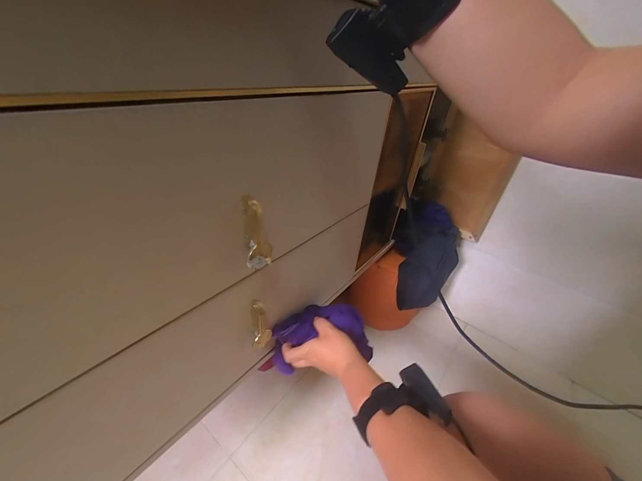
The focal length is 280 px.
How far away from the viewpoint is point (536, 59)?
200 millimetres

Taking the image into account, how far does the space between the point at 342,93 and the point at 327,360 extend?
36.2 centimetres

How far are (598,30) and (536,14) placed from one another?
624mm

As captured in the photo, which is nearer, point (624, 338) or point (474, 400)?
point (474, 400)

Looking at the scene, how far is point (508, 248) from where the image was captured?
79.7 cm

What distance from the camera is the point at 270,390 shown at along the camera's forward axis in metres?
0.689

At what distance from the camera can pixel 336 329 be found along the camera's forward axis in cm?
44.0

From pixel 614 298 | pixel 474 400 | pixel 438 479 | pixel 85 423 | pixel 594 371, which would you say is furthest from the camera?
pixel 594 371

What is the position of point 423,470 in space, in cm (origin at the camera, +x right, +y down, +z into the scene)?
(9.0, 20.4, 24.5)

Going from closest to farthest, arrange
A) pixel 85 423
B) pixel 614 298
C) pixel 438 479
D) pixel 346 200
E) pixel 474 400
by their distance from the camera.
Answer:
pixel 438 479 → pixel 85 423 → pixel 474 400 → pixel 346 200 → pixel 614 298

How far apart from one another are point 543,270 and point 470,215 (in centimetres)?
23.9

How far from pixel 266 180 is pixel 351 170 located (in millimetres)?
140

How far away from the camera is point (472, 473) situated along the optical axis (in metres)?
0.239

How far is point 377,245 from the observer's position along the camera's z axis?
77.5cm

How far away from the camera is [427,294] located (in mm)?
755

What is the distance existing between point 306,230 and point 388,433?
33.8 centimetres

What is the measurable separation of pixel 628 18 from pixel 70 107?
922 mm

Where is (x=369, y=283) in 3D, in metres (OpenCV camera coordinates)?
(0.136, 0.123, 0.781)

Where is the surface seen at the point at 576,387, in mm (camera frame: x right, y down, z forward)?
(749, 432, 811)

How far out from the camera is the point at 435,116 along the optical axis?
687 millimetres

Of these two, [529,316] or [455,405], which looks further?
[529,316]

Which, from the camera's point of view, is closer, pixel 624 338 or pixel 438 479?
pixel 438 479

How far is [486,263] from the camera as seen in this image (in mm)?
838
